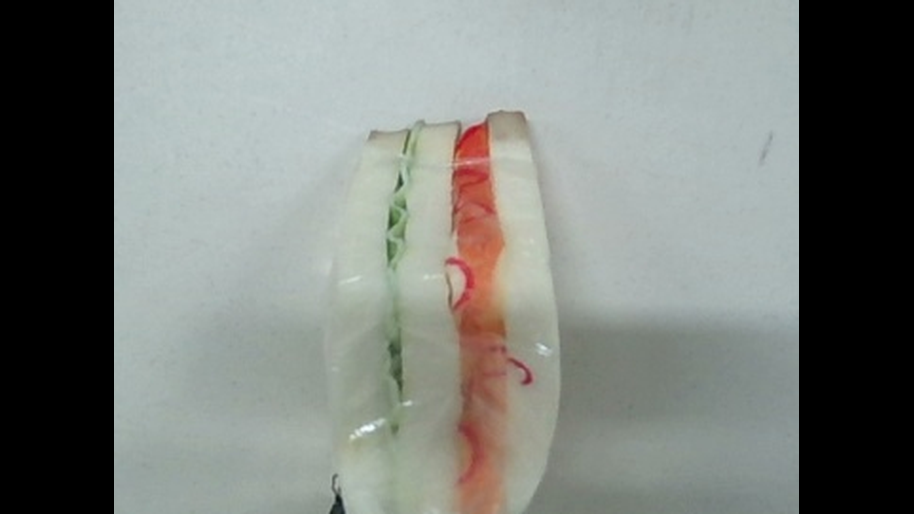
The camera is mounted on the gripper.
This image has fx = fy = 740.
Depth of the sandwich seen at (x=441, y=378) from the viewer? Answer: It's roughly 0.144 m from the lens.
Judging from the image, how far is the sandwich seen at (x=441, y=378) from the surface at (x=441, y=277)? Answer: About 0.022 m, straight-line.
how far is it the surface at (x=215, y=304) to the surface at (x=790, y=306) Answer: About 0.171 m apart.
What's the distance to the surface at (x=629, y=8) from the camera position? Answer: Around 0.212 m.
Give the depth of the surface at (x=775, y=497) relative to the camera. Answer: Its depth is about 0.221 m.
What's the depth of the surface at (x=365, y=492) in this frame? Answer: Its depth is about 0.137 m.
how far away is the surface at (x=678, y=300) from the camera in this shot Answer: The depth is 0.217 m.
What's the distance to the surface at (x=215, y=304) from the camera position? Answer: The depth is 0.216 m.
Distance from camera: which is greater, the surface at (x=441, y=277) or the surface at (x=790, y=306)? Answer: I think the surface at (x=790, y=306).
